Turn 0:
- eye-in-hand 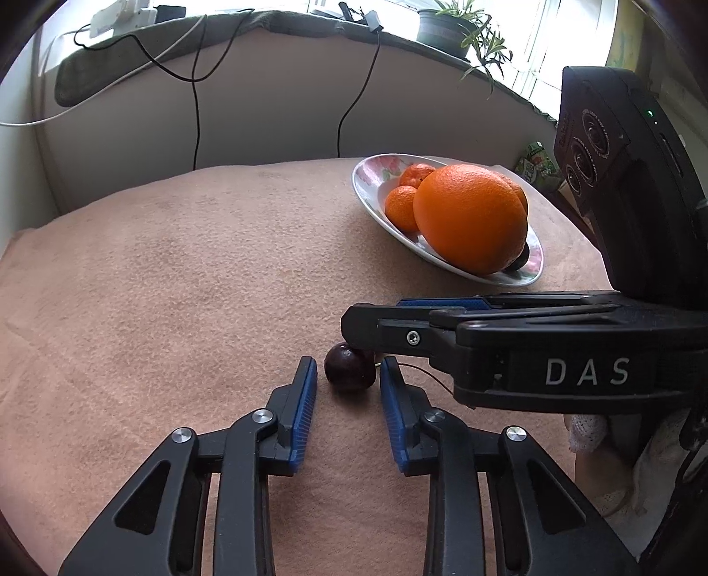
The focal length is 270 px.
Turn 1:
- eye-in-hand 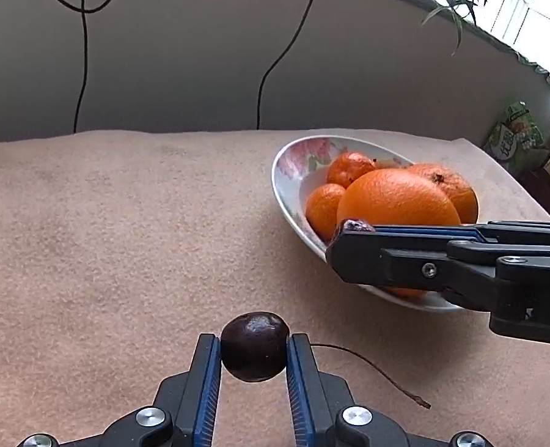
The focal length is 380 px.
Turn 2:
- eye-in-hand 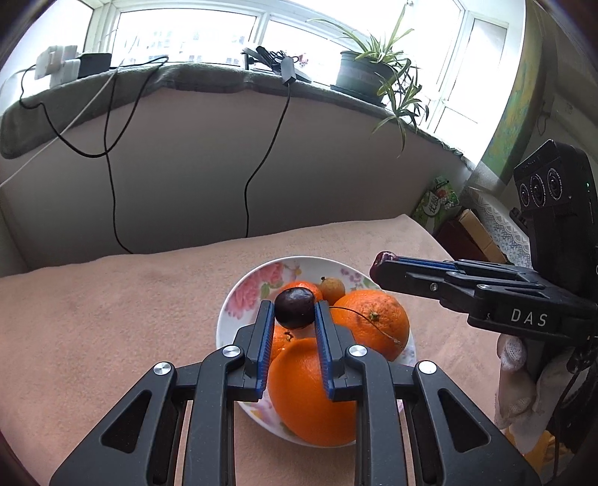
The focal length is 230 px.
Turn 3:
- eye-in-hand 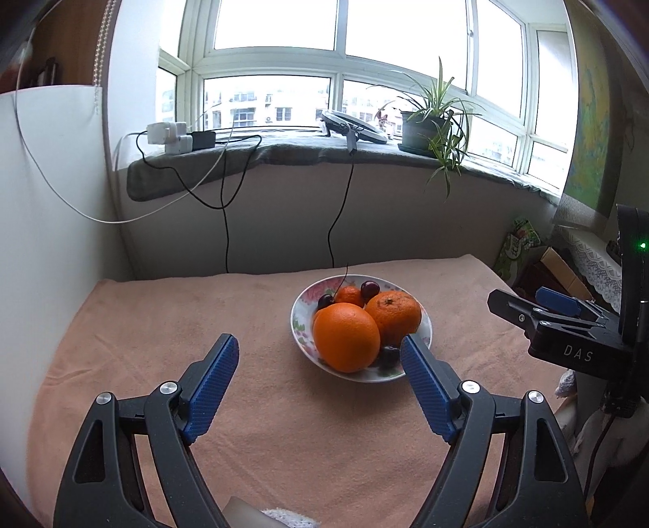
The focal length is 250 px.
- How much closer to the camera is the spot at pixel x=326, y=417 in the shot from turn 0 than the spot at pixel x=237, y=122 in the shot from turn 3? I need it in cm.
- 93.0 cm
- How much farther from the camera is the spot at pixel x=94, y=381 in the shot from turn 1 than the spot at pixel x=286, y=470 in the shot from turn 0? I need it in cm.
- 7.9 cm
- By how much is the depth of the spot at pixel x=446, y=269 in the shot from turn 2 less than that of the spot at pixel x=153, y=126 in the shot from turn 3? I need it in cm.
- 28.7 cm
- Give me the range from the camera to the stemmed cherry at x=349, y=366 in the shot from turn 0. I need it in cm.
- ~11.5 cm
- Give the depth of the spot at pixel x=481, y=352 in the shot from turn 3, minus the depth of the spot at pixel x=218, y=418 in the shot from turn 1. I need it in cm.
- 13.7 cm
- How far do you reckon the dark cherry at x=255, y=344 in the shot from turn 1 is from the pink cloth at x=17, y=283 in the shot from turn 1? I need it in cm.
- ~14.3 cm
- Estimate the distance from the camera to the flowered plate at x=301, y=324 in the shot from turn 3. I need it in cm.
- ~29.6 cm
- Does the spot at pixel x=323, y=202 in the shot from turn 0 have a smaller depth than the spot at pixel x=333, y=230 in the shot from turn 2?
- Yes
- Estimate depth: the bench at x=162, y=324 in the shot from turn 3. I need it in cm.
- ~29.8 cm
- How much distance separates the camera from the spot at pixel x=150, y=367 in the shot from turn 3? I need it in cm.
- ~23.8 cm
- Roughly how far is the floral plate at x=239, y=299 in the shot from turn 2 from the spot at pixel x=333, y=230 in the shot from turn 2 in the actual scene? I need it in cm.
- ~20.3 cm
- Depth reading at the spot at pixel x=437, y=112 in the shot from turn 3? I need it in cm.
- ~48.5 cm
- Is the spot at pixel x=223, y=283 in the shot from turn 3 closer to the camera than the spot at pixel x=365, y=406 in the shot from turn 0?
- No
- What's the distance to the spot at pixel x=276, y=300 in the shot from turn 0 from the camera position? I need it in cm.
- ~14.9 cm
